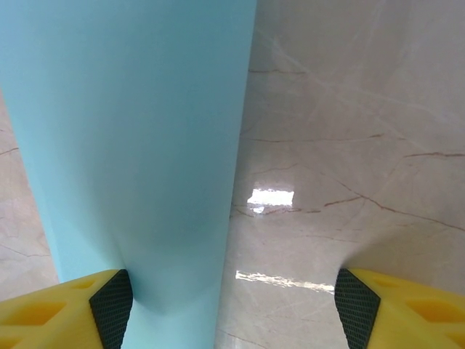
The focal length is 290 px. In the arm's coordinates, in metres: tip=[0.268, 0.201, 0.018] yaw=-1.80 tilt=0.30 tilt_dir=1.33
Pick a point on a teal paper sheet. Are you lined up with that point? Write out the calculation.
Teal paper sheet: pixel (123, 91)
Spot straight below the gripper: (241, 262)
Error right in the image: about -0.025 m
Error up in the image: about 0.061 m
Image right, in the arm's axes = (cos(yaw), sin(yaw)) = (cos(-1.80), sin(-1.80)) = (-0.227, -0.974)
Image up, in the arm's axes = (-sin(yaw), cos(yaw)) = (0.974, -0.227)
Move = error right * image right + error up * image up = -0.025 * (-0.227, -0.974) + 0.061 * (0.974, -0.227) = (0.065, 0.011) m
New position = tip + move = (0.268, 0.201) + (0.065, 0.011) = (0.333, 0.212) m
Distance to move = sqrt(0.065^2 + 0.011^2) = 0.066 m
Lined up (within 0.02 m)? 0.066 >= 0.02, so no
